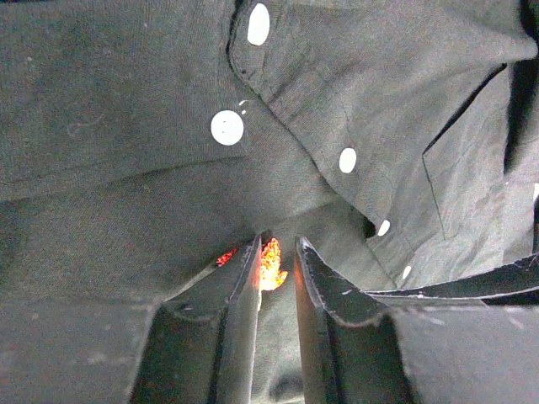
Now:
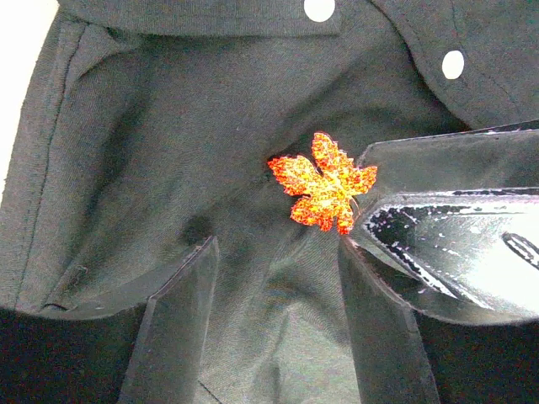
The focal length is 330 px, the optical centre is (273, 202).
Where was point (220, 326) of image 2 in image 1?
out of view
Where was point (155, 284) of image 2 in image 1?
on the gripper
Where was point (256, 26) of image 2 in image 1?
[162, 165]
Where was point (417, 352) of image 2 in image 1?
on the gripper
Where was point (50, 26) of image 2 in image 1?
out of view
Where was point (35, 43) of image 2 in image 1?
out of view
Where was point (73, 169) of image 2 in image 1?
out of view
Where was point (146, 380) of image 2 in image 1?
on the gripper
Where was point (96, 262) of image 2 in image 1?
out of view
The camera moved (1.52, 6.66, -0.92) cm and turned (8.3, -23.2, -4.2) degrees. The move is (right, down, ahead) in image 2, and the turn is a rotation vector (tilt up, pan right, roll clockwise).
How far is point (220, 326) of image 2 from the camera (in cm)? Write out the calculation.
In image 1: out of view, so can't triangulate
Depth: about 16.3 cm
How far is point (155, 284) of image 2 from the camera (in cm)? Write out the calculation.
In image 1: it moves with the camera, so can't triangulate
Depth: about 9.0 cm
